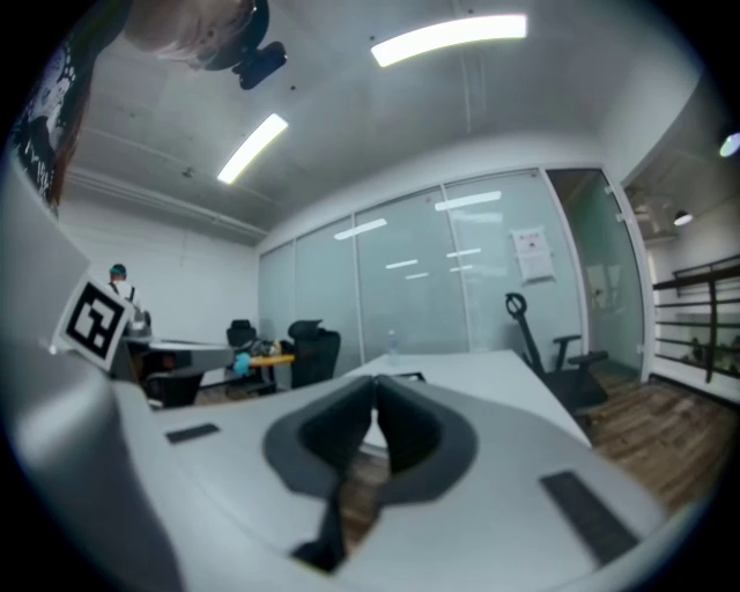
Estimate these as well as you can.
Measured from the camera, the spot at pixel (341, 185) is 2.23 m away.
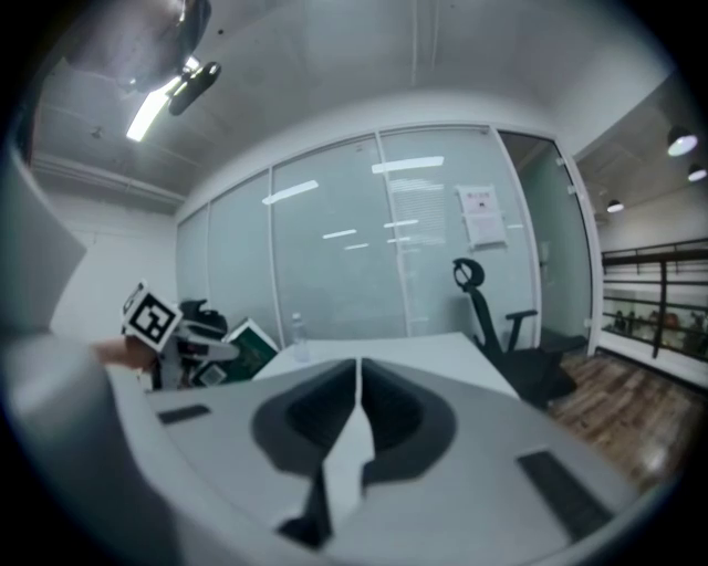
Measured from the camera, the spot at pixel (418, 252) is 1.14 m away.
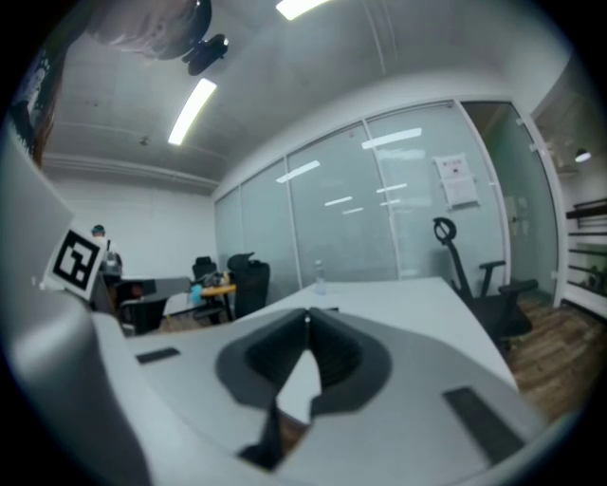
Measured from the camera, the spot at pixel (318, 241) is 1.57 m away.
